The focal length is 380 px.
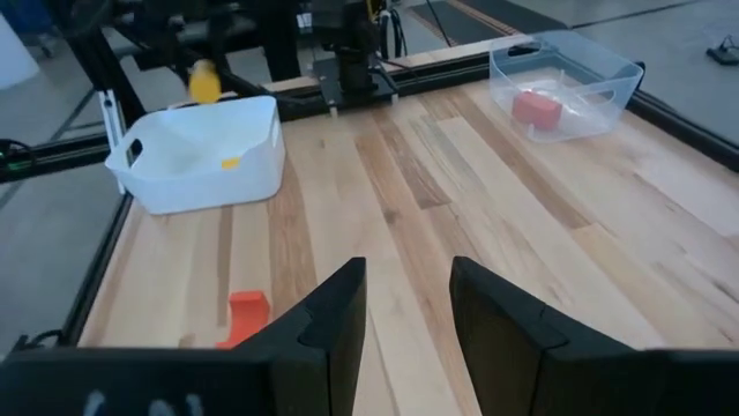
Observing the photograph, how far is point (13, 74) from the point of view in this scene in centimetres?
327.8

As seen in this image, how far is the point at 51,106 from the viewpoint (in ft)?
9.71

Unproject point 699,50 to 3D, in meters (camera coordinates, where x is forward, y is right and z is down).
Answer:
(2.764, 2.425, -1.207)

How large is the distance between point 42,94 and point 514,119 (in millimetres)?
4151

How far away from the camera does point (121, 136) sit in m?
0.53

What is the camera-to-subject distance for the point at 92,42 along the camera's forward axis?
0.49 metres

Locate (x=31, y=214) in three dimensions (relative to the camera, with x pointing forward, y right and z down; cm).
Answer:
(203.1, -189.6, 1.6)

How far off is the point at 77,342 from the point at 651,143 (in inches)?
27.30

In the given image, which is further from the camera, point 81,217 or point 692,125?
point 81,217

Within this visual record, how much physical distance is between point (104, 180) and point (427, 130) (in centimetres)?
238.8

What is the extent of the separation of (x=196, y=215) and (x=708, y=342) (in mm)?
531

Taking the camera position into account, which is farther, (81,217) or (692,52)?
(692,52)

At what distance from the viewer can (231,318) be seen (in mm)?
334

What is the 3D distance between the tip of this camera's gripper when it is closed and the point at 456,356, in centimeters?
22.4

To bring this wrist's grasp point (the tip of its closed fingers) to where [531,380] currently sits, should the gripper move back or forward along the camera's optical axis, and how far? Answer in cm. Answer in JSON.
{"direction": "back", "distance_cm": 4.8}

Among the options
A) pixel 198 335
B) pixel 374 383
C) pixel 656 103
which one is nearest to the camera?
pixel 374 383

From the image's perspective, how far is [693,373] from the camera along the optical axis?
1.34 inches

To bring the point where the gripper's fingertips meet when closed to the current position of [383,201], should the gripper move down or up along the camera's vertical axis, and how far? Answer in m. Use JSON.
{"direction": "up", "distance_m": 0.030}

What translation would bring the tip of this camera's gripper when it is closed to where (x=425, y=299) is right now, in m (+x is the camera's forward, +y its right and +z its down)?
(0.237, 0.036, 0.064)

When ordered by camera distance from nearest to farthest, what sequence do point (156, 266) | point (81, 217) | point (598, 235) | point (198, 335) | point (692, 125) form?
point (198, 335)
point (598, 235)
point (156, 266)
point (692, 125)
point (81, 217)

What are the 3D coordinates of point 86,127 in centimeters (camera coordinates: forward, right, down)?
(266.0, -209.1, -60.4)

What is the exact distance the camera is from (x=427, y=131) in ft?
1.86

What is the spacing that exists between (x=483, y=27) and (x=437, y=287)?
3.85m

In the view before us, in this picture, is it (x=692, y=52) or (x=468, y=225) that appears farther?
(x=692, y=52)

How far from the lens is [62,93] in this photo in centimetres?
316.1

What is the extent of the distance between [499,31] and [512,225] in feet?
11.94

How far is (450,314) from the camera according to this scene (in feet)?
1.08
